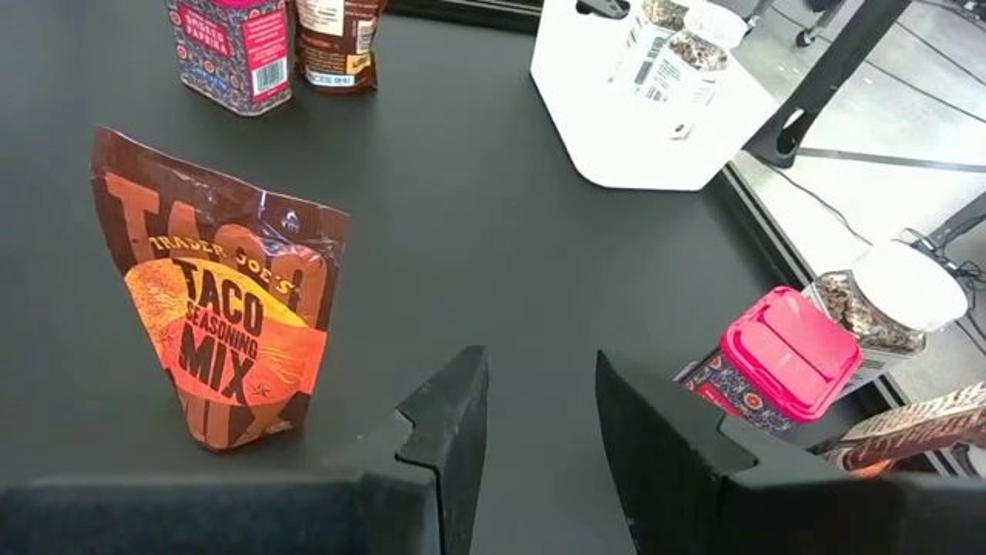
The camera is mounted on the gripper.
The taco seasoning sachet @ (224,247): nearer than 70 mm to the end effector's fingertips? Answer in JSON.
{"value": false}
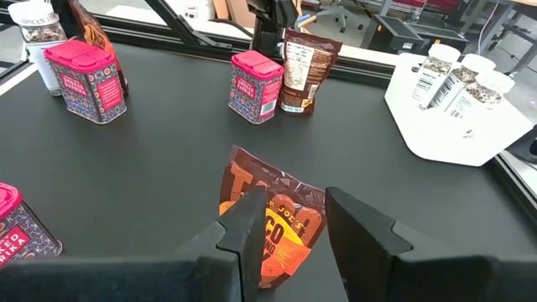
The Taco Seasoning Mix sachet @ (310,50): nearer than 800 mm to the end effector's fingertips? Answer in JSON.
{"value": true}
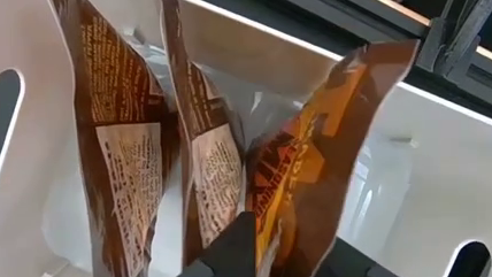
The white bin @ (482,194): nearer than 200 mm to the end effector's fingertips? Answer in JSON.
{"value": true}
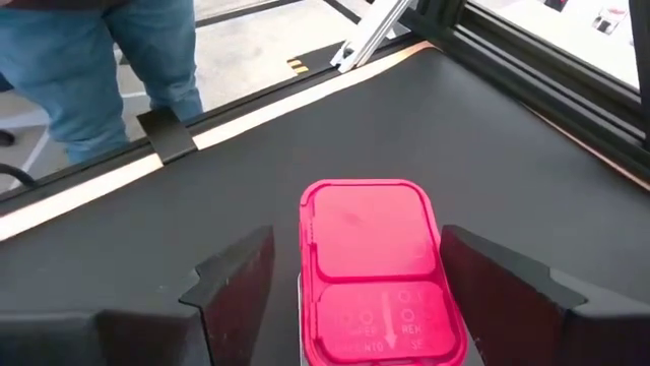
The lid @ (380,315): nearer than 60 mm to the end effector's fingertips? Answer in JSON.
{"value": true}
